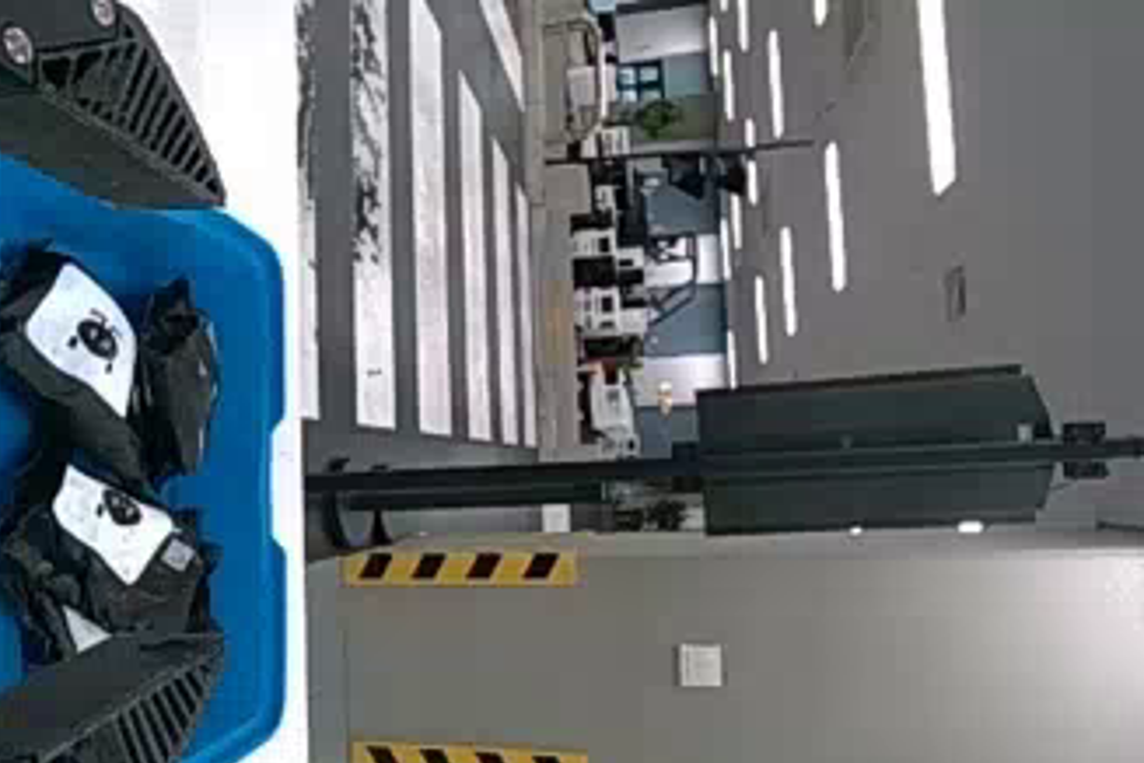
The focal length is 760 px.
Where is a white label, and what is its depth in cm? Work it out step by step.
Pixel: (78, 334)
Edges: (46, 296), (132, 382)
Apparent size = √((132 − 46)² + (382 − 296)²) = 122 px
Actual size ≈ 6.0 cm
Distance from the camera = focal length × actual size / apparent size = 760 × 6.0 / 122 = 37.4 cm
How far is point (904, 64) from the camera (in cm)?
478.8
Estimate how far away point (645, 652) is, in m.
2.375
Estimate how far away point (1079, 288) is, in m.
2.999
